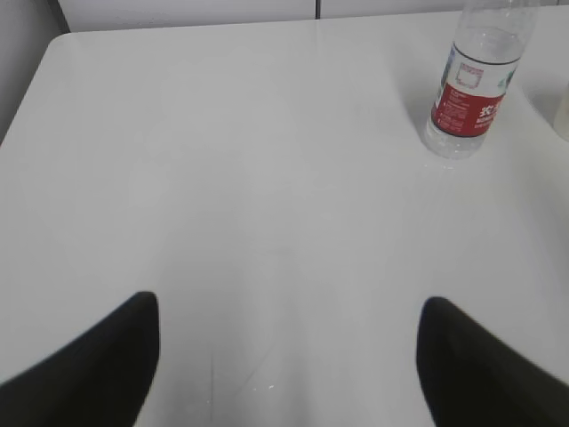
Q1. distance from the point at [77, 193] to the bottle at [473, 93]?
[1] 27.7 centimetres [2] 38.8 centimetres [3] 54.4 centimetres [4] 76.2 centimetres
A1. 2

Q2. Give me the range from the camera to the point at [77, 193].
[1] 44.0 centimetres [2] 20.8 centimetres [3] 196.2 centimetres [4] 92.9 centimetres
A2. 1

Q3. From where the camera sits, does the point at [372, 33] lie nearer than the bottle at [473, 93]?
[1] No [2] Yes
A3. 1

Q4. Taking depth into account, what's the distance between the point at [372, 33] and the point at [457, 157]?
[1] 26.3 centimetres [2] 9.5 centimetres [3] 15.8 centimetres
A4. 1

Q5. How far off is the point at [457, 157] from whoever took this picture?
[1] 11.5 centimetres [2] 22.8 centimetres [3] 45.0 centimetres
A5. 3

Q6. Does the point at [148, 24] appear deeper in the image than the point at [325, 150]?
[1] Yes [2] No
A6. 1

